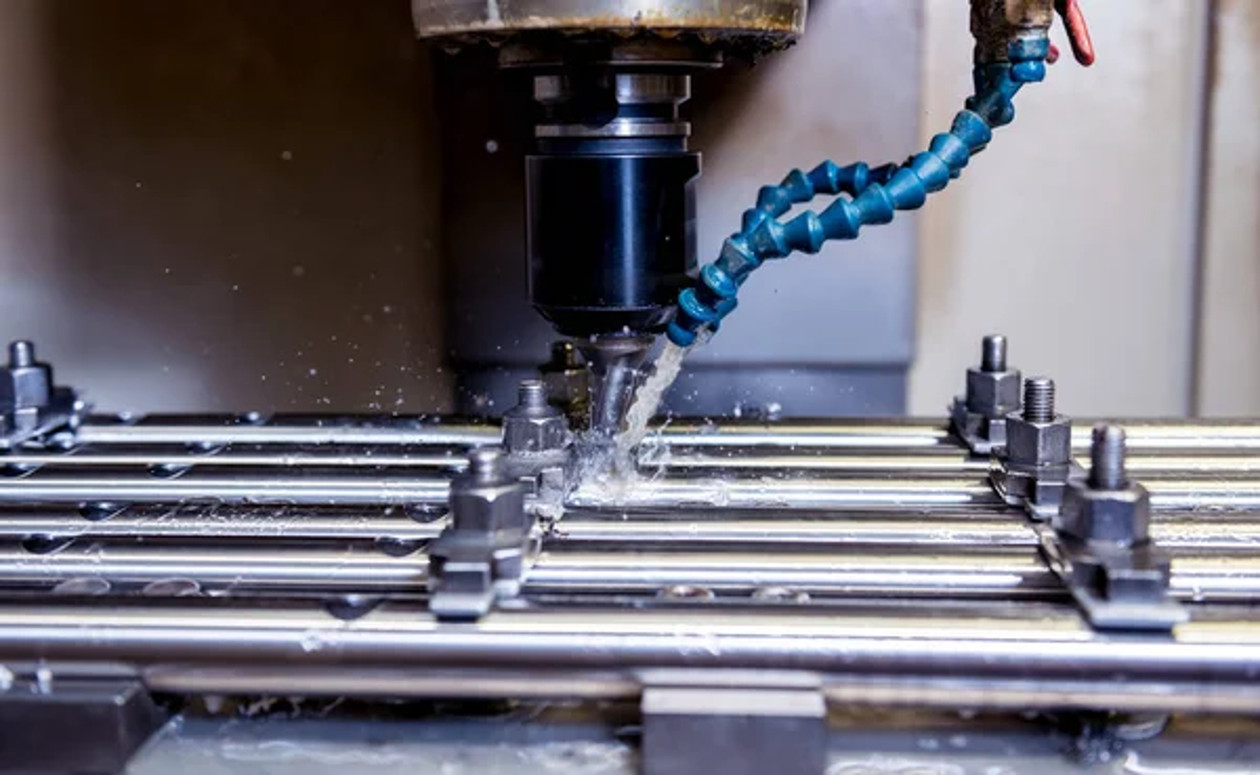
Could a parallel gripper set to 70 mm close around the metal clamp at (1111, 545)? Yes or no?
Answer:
Yes.
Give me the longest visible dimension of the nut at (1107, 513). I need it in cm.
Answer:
Roughly 3.1 cm.
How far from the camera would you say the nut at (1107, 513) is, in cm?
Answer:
Roughly 69.9 cm.
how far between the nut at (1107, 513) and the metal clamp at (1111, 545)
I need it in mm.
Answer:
Roughly 11 mm.
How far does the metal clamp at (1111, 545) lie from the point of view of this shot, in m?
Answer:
Roughly 0.697 m.
